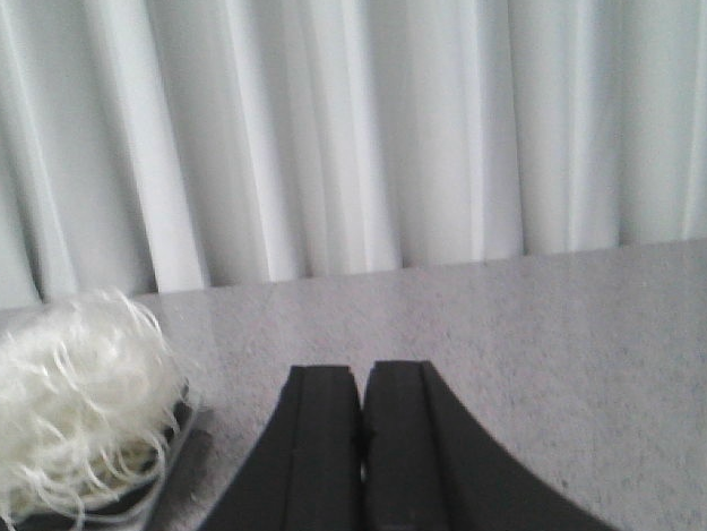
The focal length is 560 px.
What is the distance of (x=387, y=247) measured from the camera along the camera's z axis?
0.739 meters

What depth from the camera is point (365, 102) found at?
67.6cm

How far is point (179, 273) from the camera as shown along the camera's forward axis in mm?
748

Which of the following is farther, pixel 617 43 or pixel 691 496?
pixel 617 43

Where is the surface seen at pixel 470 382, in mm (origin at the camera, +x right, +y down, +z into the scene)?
(93, 93, 449)

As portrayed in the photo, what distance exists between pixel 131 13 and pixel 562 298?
1.890 feet

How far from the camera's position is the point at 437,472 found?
0.080 metres

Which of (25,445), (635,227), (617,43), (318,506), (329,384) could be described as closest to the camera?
(318,506)

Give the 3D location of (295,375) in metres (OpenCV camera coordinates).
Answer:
(-0.011, 0.020, 0.103)

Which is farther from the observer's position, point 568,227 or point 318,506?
point 568,227

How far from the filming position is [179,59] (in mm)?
687

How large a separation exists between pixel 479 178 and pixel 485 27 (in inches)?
6.90

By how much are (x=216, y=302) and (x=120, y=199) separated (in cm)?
19.7

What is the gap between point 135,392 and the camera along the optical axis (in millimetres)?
323

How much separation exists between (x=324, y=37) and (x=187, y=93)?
187 millimetres

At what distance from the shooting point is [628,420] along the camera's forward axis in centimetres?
38.1

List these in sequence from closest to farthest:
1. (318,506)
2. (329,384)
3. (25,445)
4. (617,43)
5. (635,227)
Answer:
(318,506), (329,384), (25,445), (617,43), (635,227)

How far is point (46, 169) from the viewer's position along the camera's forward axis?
2.258 ft

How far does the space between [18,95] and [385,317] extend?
0.513 m

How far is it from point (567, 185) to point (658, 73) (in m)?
0.164

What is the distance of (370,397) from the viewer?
0.097 meters

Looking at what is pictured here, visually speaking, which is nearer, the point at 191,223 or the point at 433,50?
the point at 433,50

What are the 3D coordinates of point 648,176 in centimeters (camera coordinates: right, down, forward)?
(37.6, -11.4, 71.8)
